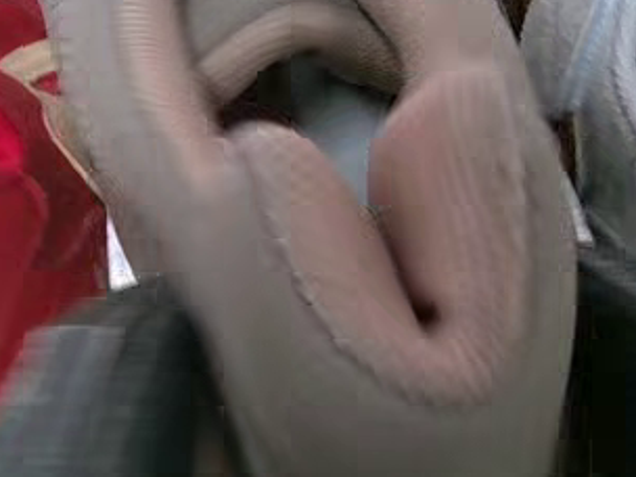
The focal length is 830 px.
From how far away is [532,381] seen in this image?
0.068 m

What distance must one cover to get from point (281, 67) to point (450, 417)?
0.150 feet

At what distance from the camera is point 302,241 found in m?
0.067

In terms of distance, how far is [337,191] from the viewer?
0.236ft

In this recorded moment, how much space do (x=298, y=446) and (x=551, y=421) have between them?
0.022 metres

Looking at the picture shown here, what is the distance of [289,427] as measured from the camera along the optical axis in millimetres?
67

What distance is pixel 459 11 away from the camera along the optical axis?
0.275 ft

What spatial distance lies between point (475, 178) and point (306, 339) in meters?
0.020

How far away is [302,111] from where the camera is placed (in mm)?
93

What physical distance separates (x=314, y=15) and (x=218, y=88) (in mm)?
13

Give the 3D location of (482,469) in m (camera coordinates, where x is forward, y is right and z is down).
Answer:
(0.068, 0.013, 0.019)

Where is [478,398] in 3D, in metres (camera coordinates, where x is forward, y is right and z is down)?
(0.065, 0.012, 0.012)

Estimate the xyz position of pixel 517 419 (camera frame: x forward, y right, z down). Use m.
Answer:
(0.068, 0.016, 0.015)

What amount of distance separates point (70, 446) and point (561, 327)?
4.1 centimetres

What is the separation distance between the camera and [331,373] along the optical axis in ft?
0.212

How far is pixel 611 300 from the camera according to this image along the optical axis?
2.97 inches

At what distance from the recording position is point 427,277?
70 mm
